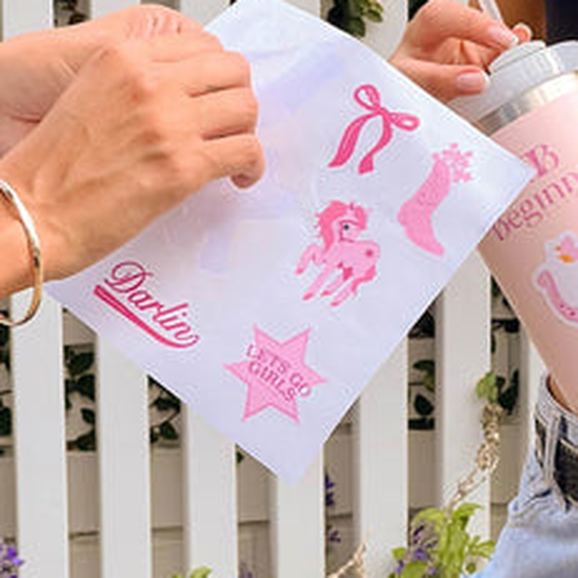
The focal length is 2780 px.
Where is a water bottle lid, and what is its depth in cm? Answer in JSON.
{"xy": [524, 73], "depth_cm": 182.6}
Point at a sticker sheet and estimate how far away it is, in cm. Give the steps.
Position in the image: (304, 241)
Edges: (193, 406), (409, 81)
Apparent size = √((409 - 193)² + (406 - 81)²) = 390 px
Physical size ≈ 25.9 cm
Distance from the camera = focal length × physical size / apparent size = 2780 × 25.9 / 390 = 184.6 cm
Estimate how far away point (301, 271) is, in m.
1.841
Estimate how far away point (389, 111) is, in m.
1.824
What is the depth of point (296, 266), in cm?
184.2
